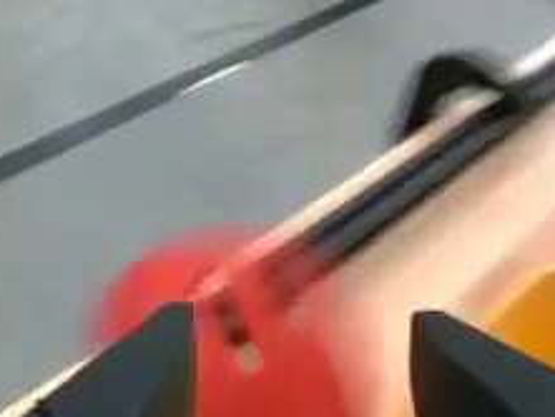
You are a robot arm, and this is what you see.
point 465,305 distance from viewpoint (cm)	42.9
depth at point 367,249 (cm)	45.2
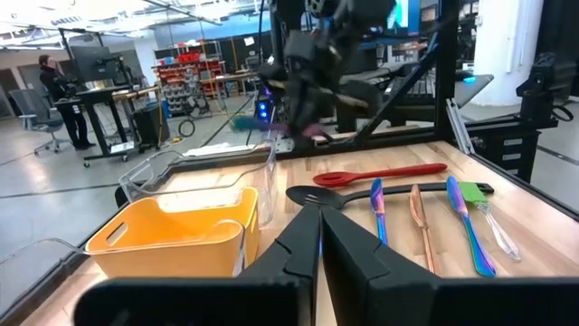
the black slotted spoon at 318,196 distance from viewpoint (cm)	52.8
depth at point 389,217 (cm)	45.2
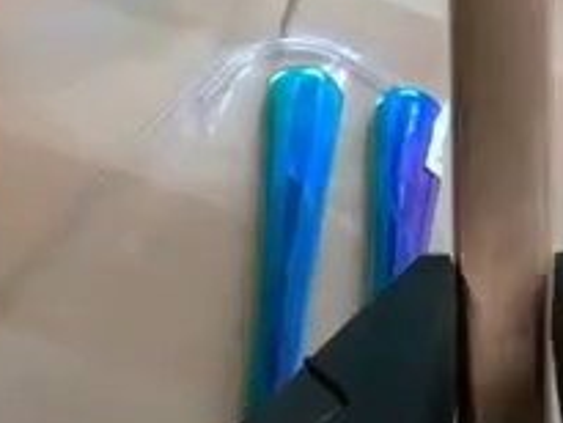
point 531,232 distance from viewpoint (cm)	9.7
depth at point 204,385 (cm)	20.3
